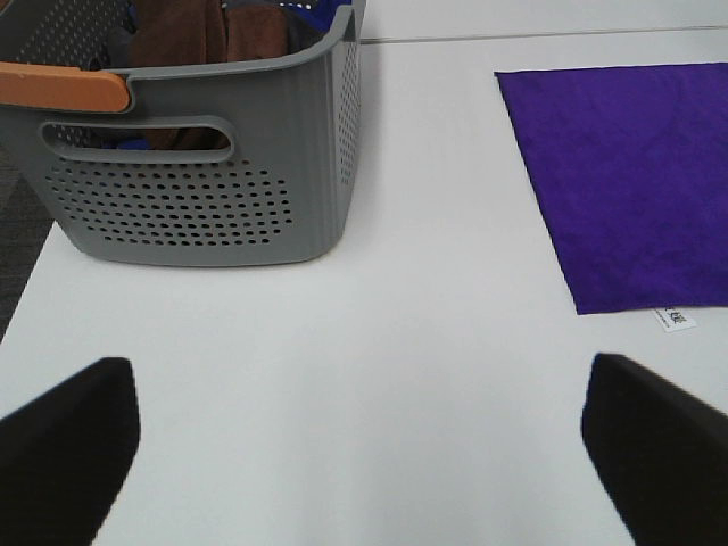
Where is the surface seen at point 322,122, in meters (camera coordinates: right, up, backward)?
(-0.025, 0.081, -0.363)

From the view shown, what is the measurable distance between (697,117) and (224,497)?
21.86 inches

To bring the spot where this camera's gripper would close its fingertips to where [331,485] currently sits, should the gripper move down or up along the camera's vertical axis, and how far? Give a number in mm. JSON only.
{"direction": "down", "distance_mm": 115}

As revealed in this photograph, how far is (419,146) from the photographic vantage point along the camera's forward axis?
56.1 centimetres

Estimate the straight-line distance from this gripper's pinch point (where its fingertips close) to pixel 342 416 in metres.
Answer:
0.27

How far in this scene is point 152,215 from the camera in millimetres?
412

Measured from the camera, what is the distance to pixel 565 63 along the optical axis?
650 mm

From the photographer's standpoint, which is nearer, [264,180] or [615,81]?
[264,180]

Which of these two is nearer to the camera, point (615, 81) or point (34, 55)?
point (34, 55)

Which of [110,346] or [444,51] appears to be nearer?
[110,346]

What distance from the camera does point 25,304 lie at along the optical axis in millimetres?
450

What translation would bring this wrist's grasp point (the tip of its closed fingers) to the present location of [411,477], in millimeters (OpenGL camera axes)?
(31, -110, -229)

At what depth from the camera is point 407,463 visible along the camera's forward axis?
0.35m

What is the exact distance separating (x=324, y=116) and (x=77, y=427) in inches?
11.46

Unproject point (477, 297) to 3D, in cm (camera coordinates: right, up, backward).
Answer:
(9.0, -3.8, -43.7)

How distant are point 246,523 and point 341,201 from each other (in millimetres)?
239

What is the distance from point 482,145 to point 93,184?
0.35 metres

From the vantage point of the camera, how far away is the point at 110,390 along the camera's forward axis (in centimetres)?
10.7

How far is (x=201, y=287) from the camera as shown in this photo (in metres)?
0.45

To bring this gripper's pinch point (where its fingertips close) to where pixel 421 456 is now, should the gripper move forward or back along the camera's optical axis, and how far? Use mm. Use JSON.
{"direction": "forward", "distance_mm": 237}

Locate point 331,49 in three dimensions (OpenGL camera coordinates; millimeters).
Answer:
(-17, 114, -324)

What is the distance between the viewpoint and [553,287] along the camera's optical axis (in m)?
0.44

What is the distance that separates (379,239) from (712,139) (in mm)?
345

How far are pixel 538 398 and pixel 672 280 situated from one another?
0.16m

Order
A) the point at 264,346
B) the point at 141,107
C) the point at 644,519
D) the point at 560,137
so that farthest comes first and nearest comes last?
the point at 560,137 → the point at 264,346 → the point at 141,107 → the point at 644,519

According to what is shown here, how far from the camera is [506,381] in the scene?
1.276 feet

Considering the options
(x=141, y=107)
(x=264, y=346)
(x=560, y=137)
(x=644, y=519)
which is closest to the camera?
(x=644, y=519)
